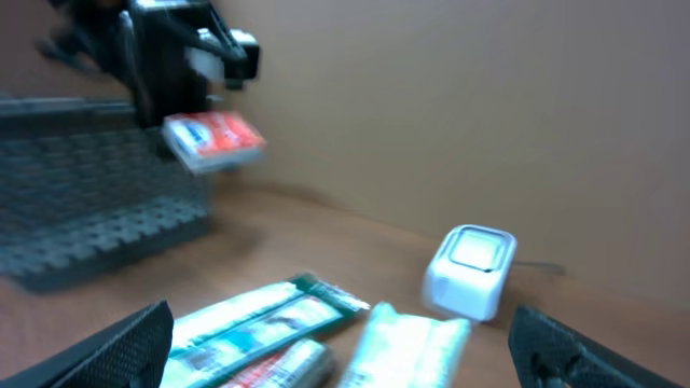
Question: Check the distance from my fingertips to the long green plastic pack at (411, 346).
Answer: 20.7 cm.

